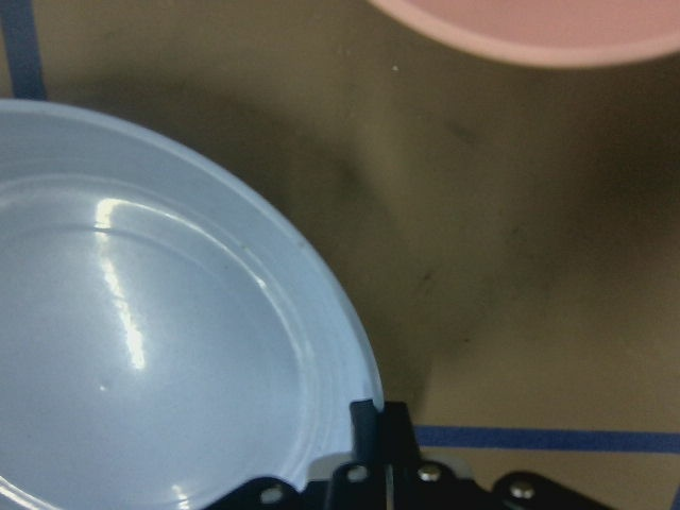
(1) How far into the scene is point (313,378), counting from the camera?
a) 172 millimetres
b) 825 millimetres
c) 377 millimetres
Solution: a)
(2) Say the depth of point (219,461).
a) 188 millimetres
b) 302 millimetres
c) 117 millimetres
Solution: a)
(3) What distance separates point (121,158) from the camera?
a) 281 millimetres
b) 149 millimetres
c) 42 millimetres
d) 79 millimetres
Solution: b)
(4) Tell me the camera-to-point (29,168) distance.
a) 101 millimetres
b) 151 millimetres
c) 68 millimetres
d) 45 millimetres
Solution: b)
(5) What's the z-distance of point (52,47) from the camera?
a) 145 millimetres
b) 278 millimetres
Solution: a)
